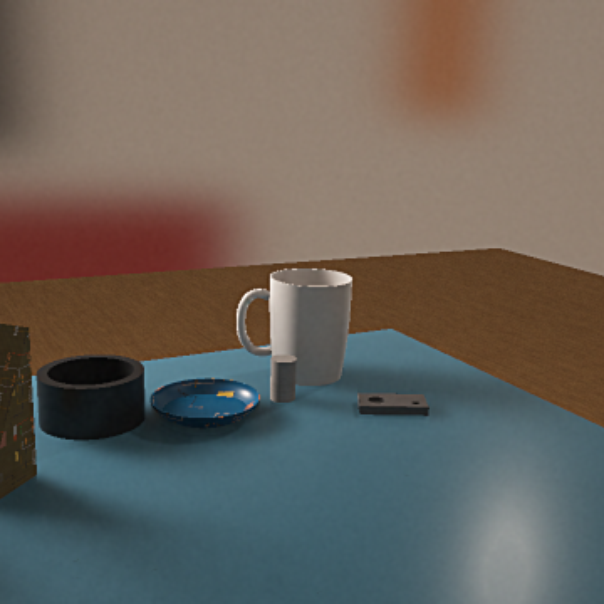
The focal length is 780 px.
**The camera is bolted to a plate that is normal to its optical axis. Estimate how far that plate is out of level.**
75 deg.

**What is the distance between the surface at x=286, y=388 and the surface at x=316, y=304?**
9 cm.

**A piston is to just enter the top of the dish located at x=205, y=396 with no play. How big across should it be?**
10 cm.

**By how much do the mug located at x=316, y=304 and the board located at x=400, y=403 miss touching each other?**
5 cm.

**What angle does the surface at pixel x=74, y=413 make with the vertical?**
0 deg.

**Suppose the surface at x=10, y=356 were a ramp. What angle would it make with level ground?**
65 deg.

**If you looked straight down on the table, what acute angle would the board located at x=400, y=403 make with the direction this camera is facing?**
89 deg.

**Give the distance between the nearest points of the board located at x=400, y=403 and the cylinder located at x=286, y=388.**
6 cm.

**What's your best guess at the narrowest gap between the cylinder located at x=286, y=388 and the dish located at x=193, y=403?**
2 cm.

